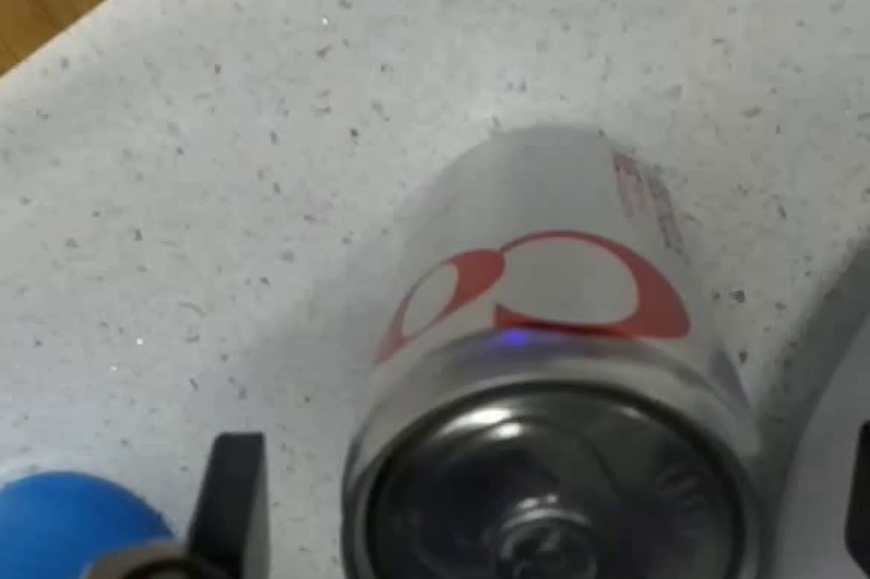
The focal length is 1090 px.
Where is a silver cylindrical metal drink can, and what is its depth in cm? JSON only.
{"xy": [554, 514], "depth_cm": 13.5}
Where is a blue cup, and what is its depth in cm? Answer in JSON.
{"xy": [57, 518], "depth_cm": 25.9}
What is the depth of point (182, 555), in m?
0.118
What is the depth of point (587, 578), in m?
0.138
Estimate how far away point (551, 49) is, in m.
0.211
